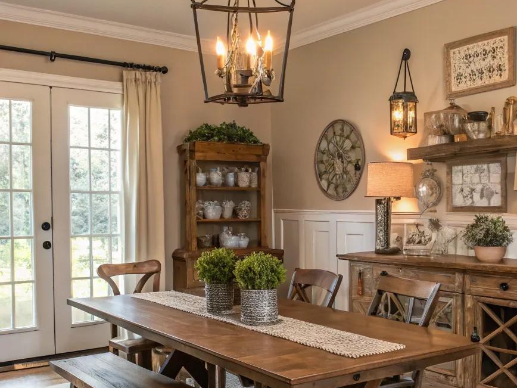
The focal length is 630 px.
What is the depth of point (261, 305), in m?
2.760
